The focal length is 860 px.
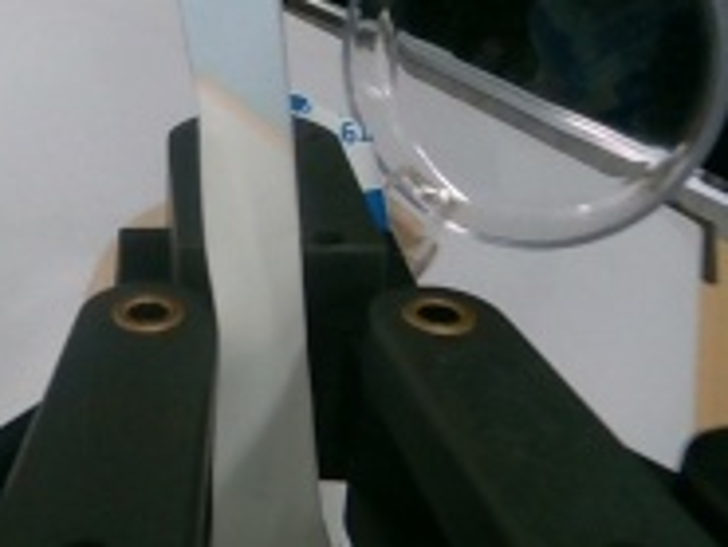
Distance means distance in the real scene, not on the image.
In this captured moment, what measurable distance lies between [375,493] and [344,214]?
0.030 meters

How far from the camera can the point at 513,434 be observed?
6.7 cm

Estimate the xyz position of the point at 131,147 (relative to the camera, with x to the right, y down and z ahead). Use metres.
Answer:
(-0.092, -0.050, 0.330)

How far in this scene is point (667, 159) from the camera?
0.187 m

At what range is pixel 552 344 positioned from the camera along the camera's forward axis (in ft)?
1.169

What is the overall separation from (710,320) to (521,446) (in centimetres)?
38.0

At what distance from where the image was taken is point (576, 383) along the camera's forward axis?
34.9cm

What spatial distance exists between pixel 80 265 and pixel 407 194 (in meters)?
0.134

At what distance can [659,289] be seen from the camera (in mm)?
403

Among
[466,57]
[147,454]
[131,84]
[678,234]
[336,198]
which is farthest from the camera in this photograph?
[678,234]

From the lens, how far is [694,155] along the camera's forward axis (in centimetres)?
17.8

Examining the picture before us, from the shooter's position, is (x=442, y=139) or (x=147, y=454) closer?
(x=147, y=454)

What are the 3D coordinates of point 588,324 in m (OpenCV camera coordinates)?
(0.087, 0.020, 0.371)

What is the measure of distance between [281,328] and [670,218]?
38.7 centimetres

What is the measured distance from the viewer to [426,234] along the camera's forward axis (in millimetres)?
212

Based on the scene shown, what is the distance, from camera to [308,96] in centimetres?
39.0

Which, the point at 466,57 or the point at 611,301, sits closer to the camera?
the point at 466,57

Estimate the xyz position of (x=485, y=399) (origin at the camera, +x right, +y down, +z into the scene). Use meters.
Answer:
(0.009, 0.010, 0.071)

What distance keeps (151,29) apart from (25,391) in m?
0.195

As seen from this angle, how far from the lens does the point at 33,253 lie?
0.924 ft

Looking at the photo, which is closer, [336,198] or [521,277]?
[336,198]

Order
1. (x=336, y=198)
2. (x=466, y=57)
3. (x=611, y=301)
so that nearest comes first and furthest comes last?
(x=336, y=198) < (x=466, y=57) < (x=611, y=301)

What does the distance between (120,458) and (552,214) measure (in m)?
0.152
